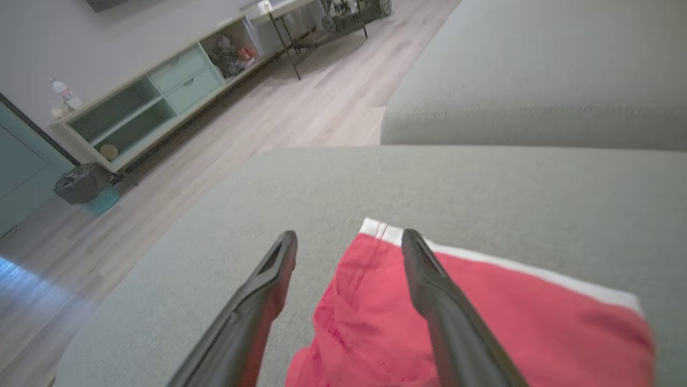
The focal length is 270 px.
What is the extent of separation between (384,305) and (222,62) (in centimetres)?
264.8

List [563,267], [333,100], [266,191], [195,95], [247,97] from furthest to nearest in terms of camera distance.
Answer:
[247,97], [195,95], [333,100], [266,191], [563,267]

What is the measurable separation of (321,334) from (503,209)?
19.7 cm

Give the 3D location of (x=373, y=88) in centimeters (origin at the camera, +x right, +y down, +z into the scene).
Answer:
(16.9, -58.7, 149.7)

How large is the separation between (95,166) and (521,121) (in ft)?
7.276

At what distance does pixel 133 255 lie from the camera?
1.197 metres

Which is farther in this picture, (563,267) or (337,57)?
(337,57)

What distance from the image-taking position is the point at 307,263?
0.923ft

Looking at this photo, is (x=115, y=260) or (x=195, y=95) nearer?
(x=115, y=260)

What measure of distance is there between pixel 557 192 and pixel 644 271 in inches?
3.52

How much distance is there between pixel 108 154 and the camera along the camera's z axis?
5.764ft

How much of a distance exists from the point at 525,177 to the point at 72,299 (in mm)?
1702

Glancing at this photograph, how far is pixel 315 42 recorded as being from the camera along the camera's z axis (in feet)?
8.016

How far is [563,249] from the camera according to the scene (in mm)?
204

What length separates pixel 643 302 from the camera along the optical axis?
0.162 metres

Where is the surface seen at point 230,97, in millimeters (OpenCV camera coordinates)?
(-1042, -890, 2461)

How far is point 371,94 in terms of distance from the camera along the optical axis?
4.729 feet

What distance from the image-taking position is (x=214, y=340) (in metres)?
0.066

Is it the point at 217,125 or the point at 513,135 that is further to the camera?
the point at 217,125

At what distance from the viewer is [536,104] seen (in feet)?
1.335

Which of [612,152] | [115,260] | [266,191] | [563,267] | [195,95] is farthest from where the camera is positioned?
[195,95]

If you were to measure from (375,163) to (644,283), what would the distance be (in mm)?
278

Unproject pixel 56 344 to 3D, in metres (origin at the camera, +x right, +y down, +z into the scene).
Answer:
(-1.083, 0.569, 0.948)
